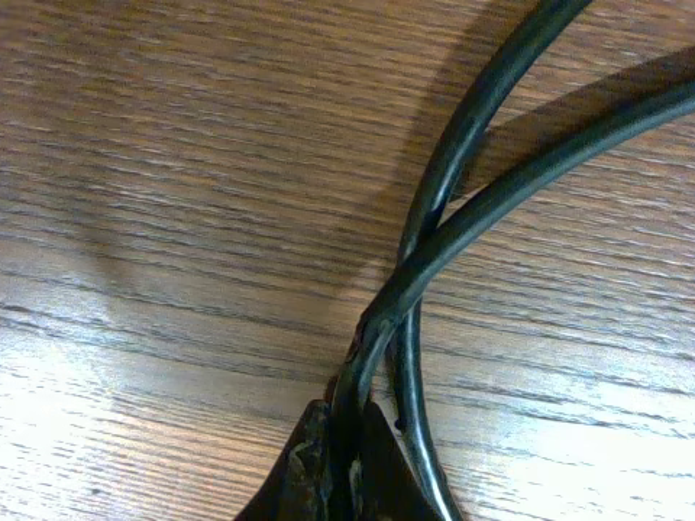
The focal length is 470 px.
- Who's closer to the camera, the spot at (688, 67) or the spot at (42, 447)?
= spot at (688, 67)
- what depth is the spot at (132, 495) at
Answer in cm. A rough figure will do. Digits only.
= 11
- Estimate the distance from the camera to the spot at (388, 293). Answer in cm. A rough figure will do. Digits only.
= 9
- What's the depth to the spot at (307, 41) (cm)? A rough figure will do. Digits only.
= 8
